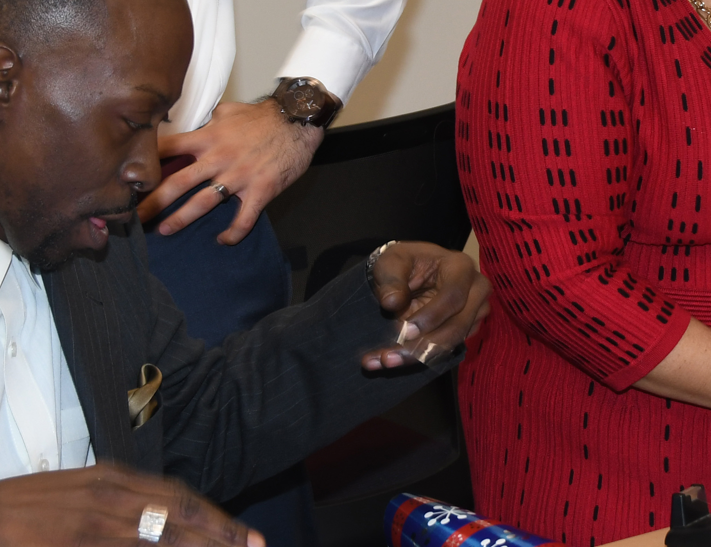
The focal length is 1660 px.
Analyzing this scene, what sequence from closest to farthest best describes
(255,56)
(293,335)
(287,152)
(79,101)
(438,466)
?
(79,101), (293,335), (287,152), (438,466), (255,56)

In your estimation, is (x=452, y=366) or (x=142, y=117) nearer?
(x=142, y=117)

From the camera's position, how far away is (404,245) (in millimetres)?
1666

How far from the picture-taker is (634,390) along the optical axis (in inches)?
80.0

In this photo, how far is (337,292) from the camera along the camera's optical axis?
1.71 meters

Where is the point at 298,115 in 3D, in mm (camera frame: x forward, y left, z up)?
(2158, 73, 205)

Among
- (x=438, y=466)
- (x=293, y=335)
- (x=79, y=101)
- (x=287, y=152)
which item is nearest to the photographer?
(x=79, y=101)

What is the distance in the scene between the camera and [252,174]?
2057mm

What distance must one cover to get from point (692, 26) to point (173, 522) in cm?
111

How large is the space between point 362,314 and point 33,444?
0.35m

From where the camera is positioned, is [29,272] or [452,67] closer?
[29,272]

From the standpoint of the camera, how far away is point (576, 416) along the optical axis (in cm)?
209

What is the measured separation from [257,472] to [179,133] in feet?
1.67

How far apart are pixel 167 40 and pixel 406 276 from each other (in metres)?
0.35

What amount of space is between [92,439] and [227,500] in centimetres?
38

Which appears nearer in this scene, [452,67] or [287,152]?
[287,152]

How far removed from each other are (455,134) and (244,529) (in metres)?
1.09

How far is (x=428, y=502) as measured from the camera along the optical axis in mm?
1561

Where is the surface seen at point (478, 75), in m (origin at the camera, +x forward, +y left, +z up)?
(2.04, -0.15, 0.24)

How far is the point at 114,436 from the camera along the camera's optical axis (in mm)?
1625

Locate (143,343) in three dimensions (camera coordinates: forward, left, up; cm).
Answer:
(177, 22, -7)

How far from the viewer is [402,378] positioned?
173 centimetres

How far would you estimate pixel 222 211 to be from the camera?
81.4 inches
